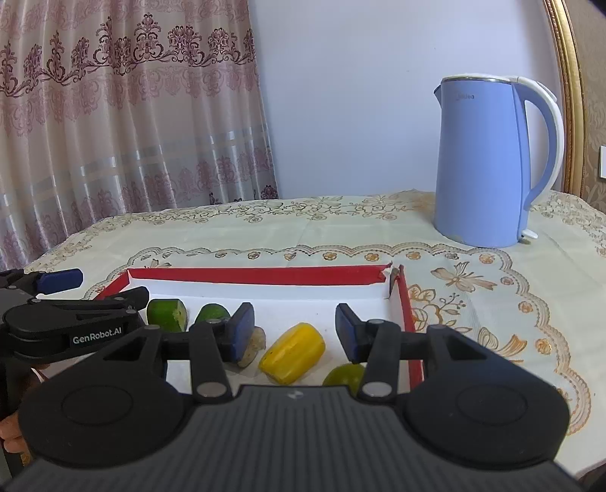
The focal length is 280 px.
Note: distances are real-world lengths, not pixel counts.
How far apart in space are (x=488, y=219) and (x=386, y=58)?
91.3cm

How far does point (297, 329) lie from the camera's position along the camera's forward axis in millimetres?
204

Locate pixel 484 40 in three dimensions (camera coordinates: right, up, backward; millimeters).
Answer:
(718, 756, -680)

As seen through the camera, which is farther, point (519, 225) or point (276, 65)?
point (276, 65)

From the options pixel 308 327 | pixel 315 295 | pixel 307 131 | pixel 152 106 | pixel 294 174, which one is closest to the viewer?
pixel 308 327

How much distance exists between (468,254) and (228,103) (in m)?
1.183

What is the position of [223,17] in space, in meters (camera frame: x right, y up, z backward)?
(-0.331, 1.043, -0.988)

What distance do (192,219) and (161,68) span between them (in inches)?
28.66

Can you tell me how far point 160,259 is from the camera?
42.3 centimetres

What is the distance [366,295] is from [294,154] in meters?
1.134

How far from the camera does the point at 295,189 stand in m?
1.373

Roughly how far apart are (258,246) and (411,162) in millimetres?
878

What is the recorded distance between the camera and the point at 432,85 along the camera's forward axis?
871mm

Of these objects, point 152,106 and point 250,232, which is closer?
point 250,232

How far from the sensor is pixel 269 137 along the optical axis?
4.350 ft

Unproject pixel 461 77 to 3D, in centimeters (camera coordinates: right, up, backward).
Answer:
(21.5, 20.8, -27.1)

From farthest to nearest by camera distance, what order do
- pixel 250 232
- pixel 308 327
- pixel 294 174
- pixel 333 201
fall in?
1. pixel 294 174
2. pixel 333 201
3. pixel 250 232
4. pixel 308 327

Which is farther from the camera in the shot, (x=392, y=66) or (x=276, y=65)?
(x=276, y=65)

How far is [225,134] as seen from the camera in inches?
47.03

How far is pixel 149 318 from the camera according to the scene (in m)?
0.234

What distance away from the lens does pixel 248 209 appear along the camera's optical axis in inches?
22.96

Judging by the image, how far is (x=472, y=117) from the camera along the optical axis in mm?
285

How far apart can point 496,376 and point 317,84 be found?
125.7 cm
